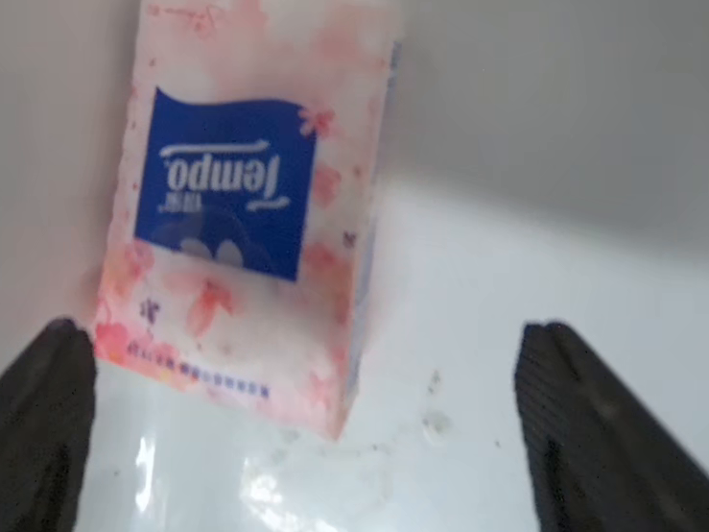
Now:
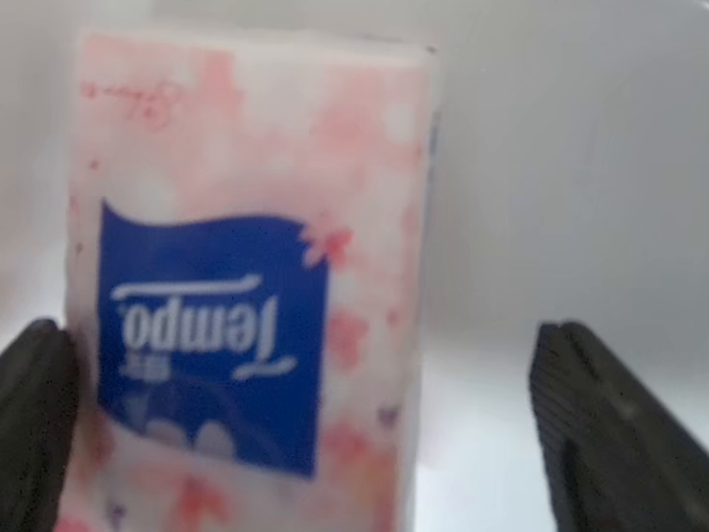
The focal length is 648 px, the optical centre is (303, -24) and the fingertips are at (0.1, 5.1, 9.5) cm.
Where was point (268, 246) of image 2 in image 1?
[276, 120]
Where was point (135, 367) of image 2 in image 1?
[176, 202]
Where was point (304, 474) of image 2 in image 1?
[290, 278]
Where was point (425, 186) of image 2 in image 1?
[386, 87]
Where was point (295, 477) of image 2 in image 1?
[284, 280]
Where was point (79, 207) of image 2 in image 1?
[138, 94]
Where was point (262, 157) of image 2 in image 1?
[276, 60]
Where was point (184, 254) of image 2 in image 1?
[216, 125]
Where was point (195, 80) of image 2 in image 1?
[233, 5]
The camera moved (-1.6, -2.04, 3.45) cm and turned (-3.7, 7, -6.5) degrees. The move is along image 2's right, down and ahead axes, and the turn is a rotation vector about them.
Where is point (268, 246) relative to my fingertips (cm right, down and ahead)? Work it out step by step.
In image 1: (276, 120)
Lens distortion: small
Corrected for the turn = (276, 120) rotated by (3.7, -7, 6.5) degrees = (183, 70)
Shift in y = 70 − 246 = -176 px
Pixels from centre = 70 − (-24) = 94 px
Depth = (focal length × move down − pixels from centre × move ahead) / shift = (648 × (-2.04) − 94 × 3.45) / (-176) = (-1321.92 − 324.3) / (-176) = -1646.22 / (-176) = 9.4 cm
Right of the camera ≈ -0.5 cm
Down from the camera ≈ 3.6 cm
Offset = (right, down, depth) − fingertips = (-0.5, 3.6, 9.4) − (0.1, 5.1, 9.5) = (-0.6, -1.5, -0.1) cm
Between the fingers? maybe
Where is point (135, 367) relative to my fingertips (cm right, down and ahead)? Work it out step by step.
In image 1: (176, 202)
Lens distortion: small
Corrected for the turn = (176, 202) rotated by (3.7, -7, 6.5) degrees = (72, 142)
Shift in y = 142 − 367 = -225 px
Pixels from centre = 142 − (-24) = 166 px
Depth = (focal length × move down − pixels from centre × move ahead) / shift = (648 × (-2.04) − 166 × 3.45) / (-225) = (-1321.92 − 572.7) / (-225) = -1894.62 / (-225) = 8.4 cm
Right of the camera ≈ -2.2 cm
Down from the camera ≈ 4.7 cm
Offset = (right, down, depth) − fingertips = (-2.2, 4.7, 8.4) − (0.1, 5.1, 9.5) = (-2.3, -0.4, -1.1) cm
Between the fingers? maybe
